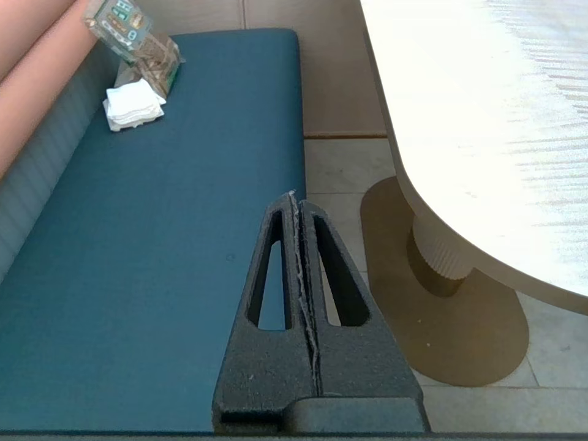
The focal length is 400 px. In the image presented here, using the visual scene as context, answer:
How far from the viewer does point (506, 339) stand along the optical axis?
997 mm

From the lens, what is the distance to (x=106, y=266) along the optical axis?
1.933 ft

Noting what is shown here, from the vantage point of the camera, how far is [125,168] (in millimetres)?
737

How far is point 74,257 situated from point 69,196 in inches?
5.86

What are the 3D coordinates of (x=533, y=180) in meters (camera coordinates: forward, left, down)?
(0.358, -0.200, -0.033)

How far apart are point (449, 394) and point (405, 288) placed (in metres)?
0.270

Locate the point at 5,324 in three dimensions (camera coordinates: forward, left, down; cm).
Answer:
(52.1, 40.5, 14.7)

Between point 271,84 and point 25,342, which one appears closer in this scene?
point 25,342

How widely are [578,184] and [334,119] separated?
1193mm

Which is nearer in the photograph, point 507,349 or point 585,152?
point 585,152

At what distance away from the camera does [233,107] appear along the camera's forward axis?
0.868 metres

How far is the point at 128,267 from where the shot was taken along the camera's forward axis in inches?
23.15

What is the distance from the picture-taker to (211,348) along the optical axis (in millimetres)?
508

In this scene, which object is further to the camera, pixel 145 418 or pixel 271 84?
pixel 271 84

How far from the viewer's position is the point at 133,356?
49.8cm

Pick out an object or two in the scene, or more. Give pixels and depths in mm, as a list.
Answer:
- blue bench seat (139, 245): 615 mm

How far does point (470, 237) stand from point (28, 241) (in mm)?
648

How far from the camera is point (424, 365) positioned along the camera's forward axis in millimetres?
971
